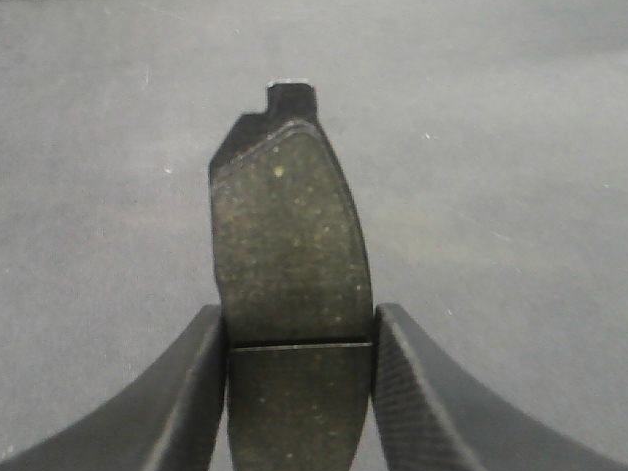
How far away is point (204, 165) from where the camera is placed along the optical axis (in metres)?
0.471

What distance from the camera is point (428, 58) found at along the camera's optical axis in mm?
633

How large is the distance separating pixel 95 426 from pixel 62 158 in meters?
0.458

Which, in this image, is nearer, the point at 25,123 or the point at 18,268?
the point at 18,268

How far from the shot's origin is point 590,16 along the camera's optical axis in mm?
746

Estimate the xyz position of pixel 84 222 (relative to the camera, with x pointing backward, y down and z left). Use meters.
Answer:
(-0.416, -0.011, 0.195)

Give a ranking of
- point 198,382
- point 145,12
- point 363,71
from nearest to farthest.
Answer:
1. point 198,382
2. point 363,71
3. point 145,12

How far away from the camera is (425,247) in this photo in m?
0.417

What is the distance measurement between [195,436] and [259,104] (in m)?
0.496

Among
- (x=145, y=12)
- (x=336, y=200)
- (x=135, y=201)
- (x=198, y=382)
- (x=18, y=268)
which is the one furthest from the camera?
(x=145, y=12)

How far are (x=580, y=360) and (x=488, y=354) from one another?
0.064 metres

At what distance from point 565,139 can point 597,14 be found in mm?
365

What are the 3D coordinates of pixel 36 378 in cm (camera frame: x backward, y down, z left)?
(-32.6, 9.4, 18.2)

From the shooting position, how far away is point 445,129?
53.1 cm

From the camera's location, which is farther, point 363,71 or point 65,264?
point 363,71

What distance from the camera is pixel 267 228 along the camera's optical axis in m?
0.111

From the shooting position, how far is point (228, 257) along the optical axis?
0.365 ft

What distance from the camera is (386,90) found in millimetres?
577

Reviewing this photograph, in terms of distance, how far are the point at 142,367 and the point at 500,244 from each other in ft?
0.977

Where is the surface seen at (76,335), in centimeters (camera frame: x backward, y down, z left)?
(-34.7, 7.0, 16.6)

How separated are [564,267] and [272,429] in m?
0.359

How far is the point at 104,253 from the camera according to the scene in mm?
396

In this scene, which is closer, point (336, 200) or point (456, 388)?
point (456, 388)
